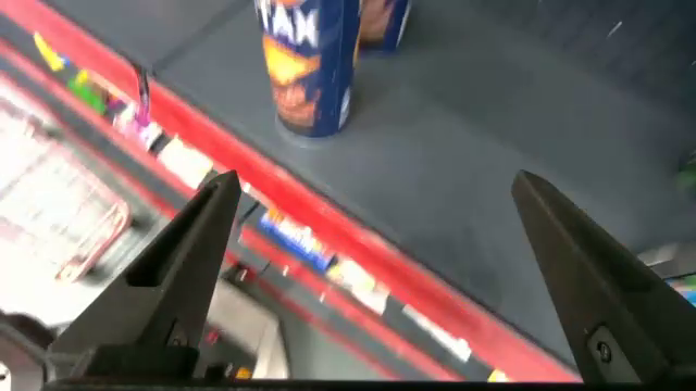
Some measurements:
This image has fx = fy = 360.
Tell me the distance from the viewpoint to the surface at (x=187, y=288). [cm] 8.6
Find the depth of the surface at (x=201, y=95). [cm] 32.5
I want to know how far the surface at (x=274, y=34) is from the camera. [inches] 8.1
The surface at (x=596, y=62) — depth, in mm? 376
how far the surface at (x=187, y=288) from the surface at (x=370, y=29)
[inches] 11.8
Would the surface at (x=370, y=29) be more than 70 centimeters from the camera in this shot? no
